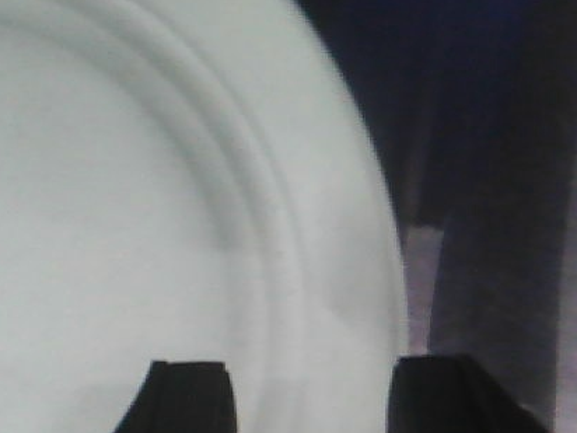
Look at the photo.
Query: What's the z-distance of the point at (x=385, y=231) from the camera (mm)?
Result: The point at (x=385, y=231) has a depth from the camera of 138 mm.
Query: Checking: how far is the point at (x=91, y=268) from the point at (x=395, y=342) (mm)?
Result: Measured point to point, the point at (x=91, y=268) and the point at (x=395, y=342) are 68 mm apart.
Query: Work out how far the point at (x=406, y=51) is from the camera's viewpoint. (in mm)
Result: The distance from the camera to the point at (x=406, y=51) comes out to 152 mm.
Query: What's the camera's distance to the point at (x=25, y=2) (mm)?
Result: Looking through the camera, the point at (x=25, y=2) is about 142 mm away.
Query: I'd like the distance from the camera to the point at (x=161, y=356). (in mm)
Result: The camera depth at the point at (x=161, y=356) is 154 mm.
